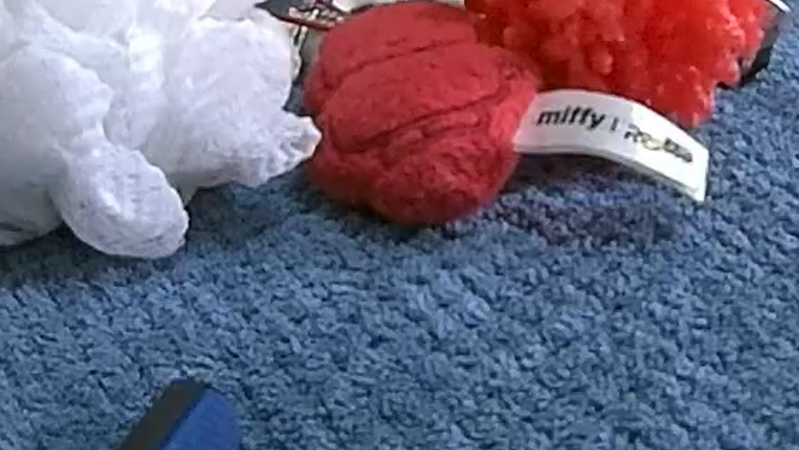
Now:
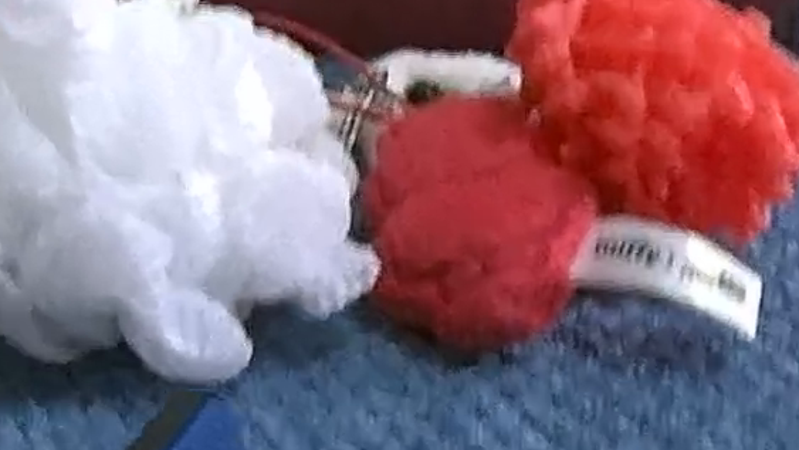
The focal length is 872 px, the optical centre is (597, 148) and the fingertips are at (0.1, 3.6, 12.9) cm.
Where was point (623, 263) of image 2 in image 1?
[566, 129]
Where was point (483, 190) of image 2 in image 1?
[424, 64]
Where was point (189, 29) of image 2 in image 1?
out of view
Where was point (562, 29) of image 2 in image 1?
out of view
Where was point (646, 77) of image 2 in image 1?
out of view
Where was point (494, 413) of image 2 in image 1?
[435, 281]
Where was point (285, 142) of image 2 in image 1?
[229, 15]
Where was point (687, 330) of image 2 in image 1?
[634, 209]
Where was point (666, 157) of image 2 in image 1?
[607, 29]
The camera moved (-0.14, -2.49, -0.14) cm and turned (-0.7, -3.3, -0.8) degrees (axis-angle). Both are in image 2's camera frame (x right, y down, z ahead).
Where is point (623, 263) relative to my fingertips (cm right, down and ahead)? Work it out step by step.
Match in image 1: (566, 129)
Lens distortion: small
With the camera's turn undone = (566, 129) rotated by (0.7, 3.3, 0.8) degrees = (617, 118)
Parallax in y = 118 - 263 = -145 px
Pixels from centre = 118 - 148 = -30 px
Depth = (focal length * move down - pixels from centre * move ahead) / parallax = (872 * (-2.49) - (-30) * (-0.14)) / (-145) = (-2171.28 - 4.2) / (-145) = -2175.48 / (-145) = 15.0 cm
Right of the camera = (x - centre x) * depth / focal length = (623 - 597) * 15.0 / 872 = 0.4 cm
Down from the camera = (y - centre y) * depth / focal length = (263 - 148) * 15.0 / 872 = 2.0 cm
Offset = (right, down, depth) - fingertips = (0.4, 2.0, 15.0) - (0.1, 3.6, 12.9) = (0.3, -1.6, 2.1) cm
Between the fingers? no
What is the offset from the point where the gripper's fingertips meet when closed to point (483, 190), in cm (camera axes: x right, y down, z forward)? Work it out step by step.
Match in image 1: (424, 64)
Lens distortion: small
With the camera's turn undone = (424, 64) rotated by (0.7, 3.3, 0.8) degrees = (477, 52)
Parallax in y = 52 - 190 = -138 px
Pixels from centre = 52 - 148 = -96 px
Depth = (focal length * move down - pixels from centre * move ahead) / parallax = (872 * (-2.49) - (-96) * (-0.14)) / (-138) = (-2171.28 - 13.44) / (-138) = -2184.72 / (-138) = 15.8 cm
Right of the camera = (x - centre x) * depth / focal length = (483 - 597) * 15.8 / 872 = -2.1 cm
Down from the camera = (y - centre y) * depth / focal length = (190 - 148) * 15.8 / 872 = 0.8 cm
Offset = (right, down, depth) - fingertips = (-2.1, 0.8, 15.8) - (0.1, 3.6, 12.9) = (-2.2, -2.8, 2.9) cm
Between the fingers? no
